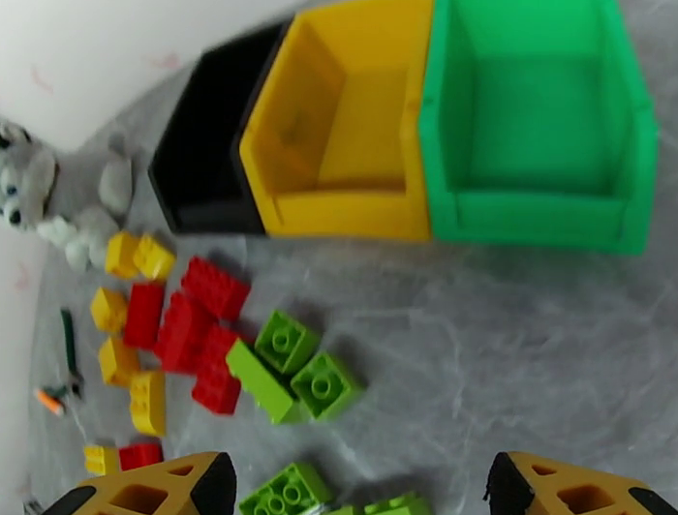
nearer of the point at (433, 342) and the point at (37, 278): The point at (433, 342)
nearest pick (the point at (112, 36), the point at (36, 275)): The point at (112, 36)
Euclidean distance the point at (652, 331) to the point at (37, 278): 95 cm
